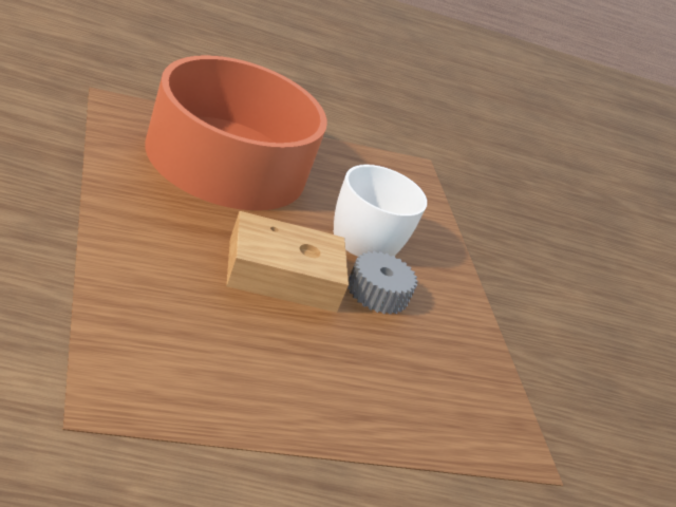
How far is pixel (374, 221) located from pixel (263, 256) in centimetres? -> 9.1cm.
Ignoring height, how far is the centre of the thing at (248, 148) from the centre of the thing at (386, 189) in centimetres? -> 11.8cm.
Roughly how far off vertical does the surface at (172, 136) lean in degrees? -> 0 degrees.
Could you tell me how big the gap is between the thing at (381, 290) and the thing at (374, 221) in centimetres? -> 1.0cm.
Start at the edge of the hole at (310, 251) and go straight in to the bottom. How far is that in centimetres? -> 0.4cm.
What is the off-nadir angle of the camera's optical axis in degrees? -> 57 degrees.
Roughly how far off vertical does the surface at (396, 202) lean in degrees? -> 5 degrees.
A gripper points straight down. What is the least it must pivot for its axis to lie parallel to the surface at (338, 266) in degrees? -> 90 degrees.
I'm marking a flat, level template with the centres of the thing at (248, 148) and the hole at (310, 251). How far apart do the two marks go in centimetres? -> 13.3cm.
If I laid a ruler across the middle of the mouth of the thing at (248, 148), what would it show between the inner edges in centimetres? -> 10.9cm.
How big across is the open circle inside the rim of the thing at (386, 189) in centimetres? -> 5.5cm.
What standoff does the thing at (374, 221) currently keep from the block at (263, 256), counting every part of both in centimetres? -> 1.8cm.
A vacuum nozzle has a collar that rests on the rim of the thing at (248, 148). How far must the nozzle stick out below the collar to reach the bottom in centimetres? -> 4.9cm.
